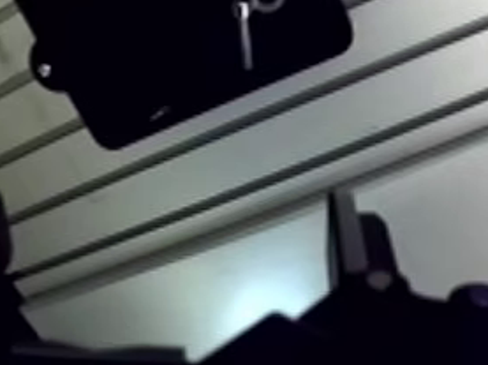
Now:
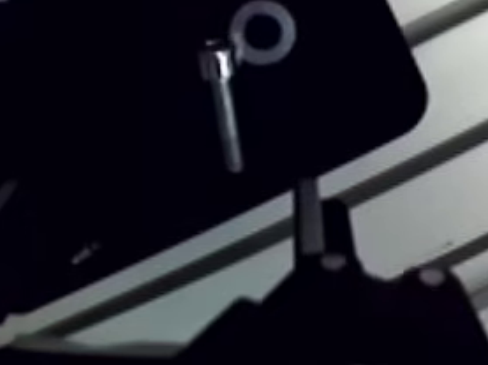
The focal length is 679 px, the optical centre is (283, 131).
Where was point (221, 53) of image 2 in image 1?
[243, 3]
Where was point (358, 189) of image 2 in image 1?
[319, 89]
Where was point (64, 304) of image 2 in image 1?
[141, 149]
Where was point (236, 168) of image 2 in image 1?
[248, 67]
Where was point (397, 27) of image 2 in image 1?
out of view
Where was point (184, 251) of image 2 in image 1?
[216, 118]
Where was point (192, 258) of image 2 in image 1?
[221, 123]
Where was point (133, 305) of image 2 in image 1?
[183, 152]
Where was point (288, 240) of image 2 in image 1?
[277, 116]
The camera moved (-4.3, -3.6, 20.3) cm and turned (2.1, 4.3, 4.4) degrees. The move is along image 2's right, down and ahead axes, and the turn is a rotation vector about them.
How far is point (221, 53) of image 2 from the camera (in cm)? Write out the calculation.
In image 1: (243, 3)
Lens distortion: small
Corrected for the turn = (243, 3) rotated by (-2.1, -4.3, -4.4) degrees = (183, 33)
Parallax in x = 183 - 221 = -38 px
Pixels from centre = 183 - 283 = -100 px
Depth = (focal length * move right - pixels from centre * move ahead) / parallax = (679 * (-4.3) - (-100) * 20.3) / (-38) = (-2919.7 - (-2030)) / (-38) = -889.7 / (-38) = 23.4 cm
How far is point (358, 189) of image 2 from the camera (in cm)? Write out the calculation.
In image 1: (319, 89)
Lens distortion: small
Corrected for the turn = (319, 89) rotated by (-2.1, -4.3, -4.4) degrees = (266, 113)
Parallax in x = 266 - 358 = -92 px
Pixels from centre = 266 - 283 = -17 px
Depth = (focal length * move right - pixels from centre * move ahead) / parallax = (679 * (-4.3) - (-17) * 20.3) / (-92) = (-2919.7 - (-345.1)) / (-92) = -2574.6 / (-92) = 28.0 cm
